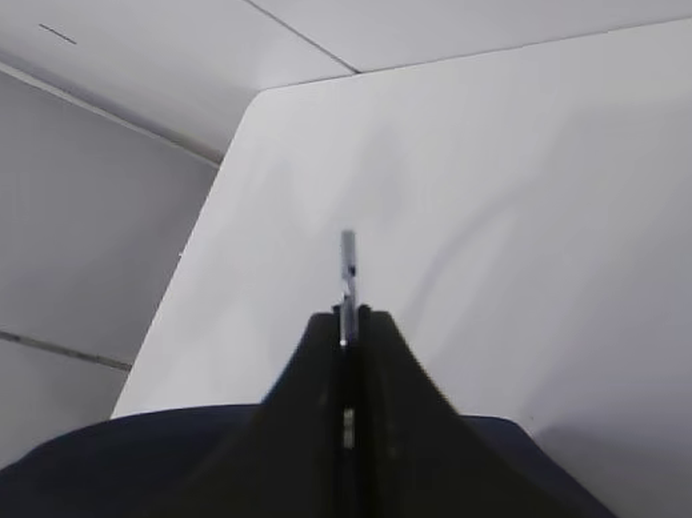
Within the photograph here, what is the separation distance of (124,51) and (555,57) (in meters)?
0.506

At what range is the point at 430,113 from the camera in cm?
45.1

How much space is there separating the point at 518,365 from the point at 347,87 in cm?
33.2

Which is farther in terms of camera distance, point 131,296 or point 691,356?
point 131,296

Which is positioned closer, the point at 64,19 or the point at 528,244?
the point at 528,244

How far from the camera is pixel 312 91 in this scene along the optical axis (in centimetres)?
61.6

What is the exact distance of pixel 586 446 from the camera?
274mm

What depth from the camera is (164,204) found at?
114.8 centimetres

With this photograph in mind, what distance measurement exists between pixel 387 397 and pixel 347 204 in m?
0.413

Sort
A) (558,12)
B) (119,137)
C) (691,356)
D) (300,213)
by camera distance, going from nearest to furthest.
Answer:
(691,356)
(558,12)
(300,213)
(119,137)

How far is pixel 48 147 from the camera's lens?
103.9 centimetres

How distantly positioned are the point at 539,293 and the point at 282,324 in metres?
0.237

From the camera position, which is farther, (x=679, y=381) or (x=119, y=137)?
(x=119, y=137)

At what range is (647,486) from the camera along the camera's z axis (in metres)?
0.249

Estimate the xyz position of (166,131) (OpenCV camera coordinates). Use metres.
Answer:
(-0.289, -0.206, 1.044)

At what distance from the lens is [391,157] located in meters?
0.471

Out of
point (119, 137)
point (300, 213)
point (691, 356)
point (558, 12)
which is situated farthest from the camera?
point (119, 137)

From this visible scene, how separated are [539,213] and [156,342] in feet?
1.545

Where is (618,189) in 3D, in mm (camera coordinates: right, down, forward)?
(127, -33, 304)

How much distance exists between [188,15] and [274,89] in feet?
0.493

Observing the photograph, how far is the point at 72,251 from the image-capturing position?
1.069 m

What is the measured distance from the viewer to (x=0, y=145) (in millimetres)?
999

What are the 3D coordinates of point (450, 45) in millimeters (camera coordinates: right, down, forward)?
(71, -145, 435)
